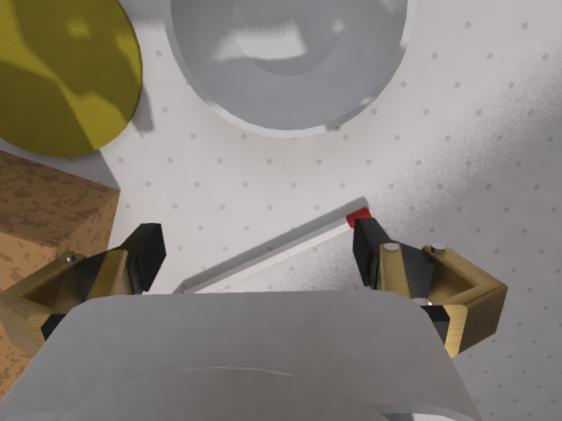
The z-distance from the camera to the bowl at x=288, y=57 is 16 cm.
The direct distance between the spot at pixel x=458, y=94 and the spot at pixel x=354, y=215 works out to 7 cm.
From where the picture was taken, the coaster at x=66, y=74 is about 17 cm away.
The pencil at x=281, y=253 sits 20 cm from the camera.
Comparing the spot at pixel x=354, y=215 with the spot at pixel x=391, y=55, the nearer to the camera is the spot at pixel x=391, y=55.
